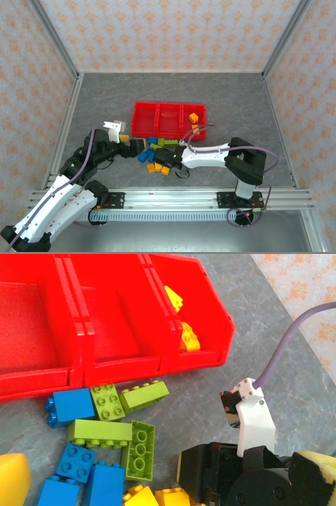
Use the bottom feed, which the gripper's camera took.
How would the gripper need to translate, in its own coordinates, for its tips to touch the blue lego at (103, 485)? Report lengths in m. Positive means right and down and forward. [-0.052, 0.142, 0.110]
